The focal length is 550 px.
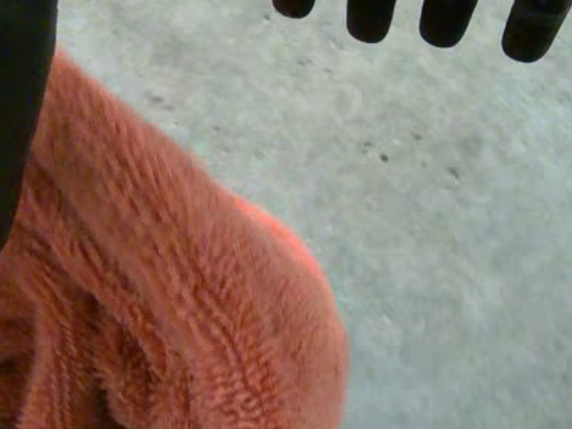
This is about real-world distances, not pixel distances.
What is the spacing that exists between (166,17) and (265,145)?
169 mm

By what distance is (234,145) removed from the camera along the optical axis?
59.4 centimetres

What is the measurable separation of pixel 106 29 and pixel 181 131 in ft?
0.438

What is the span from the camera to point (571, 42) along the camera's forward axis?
1.815 ft

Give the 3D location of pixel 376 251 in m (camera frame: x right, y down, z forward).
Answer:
(0.098, 0.040, 0.599)

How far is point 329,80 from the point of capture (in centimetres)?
57.6

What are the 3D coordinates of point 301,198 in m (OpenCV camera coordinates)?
(0.016, -0.017, 0.597)

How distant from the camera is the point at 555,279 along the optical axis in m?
0.589

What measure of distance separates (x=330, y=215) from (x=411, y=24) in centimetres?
21.1

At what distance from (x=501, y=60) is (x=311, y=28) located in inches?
7.68

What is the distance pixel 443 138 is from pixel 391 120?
57 millimetres

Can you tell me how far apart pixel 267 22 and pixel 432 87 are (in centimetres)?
18.2

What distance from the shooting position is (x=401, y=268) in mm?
600

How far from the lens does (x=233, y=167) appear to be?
59.7 centimetres

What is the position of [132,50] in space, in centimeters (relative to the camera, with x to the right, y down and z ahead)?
(-16.4, -17.5, 58.6)

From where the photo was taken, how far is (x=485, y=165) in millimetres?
577

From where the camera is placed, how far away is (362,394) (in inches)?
24.62

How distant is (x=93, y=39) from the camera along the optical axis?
587mm
